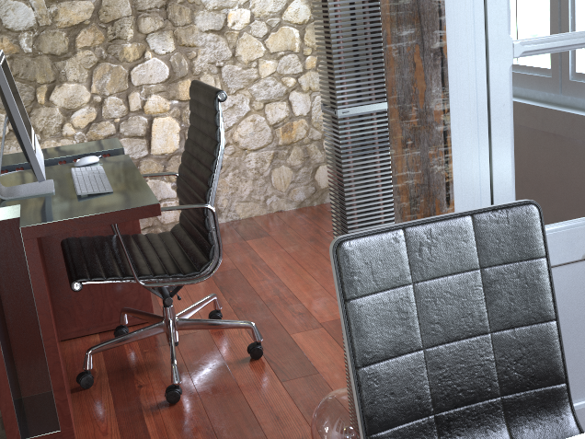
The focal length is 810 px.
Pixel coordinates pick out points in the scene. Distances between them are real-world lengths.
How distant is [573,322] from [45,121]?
319 cm

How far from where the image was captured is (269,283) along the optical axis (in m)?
3.82

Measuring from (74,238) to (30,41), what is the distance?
162 cm

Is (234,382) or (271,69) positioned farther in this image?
(271,69)

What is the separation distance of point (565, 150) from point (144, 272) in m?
1.46

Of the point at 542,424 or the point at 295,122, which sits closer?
the point at 542,424

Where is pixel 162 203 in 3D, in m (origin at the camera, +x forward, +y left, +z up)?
(4.69, 0.75, 0.09)

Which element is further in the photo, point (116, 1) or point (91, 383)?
point (116, 1)

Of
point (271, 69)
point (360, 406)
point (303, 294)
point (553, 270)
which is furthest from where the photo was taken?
point (271, 69)

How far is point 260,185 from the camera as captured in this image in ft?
15.9

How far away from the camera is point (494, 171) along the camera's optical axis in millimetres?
1872

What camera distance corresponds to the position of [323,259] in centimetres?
404

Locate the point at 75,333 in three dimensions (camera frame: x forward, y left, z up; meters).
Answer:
(3.42, 0.91, -0.48)

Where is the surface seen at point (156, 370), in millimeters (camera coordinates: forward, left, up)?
(3069, 510, -566)

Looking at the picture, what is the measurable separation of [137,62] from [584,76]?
9.92ft

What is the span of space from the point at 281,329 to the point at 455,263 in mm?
1863

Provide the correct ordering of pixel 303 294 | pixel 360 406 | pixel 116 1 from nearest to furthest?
pixel 360 406, pixel 303 294, pixel 116 1

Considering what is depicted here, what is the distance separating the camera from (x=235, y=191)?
4810 mm

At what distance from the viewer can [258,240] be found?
4.44 meters

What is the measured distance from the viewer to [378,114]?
1.73 metres

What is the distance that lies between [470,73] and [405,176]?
0.88 feet

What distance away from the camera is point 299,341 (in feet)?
10.4

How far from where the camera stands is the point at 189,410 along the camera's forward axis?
2758mm
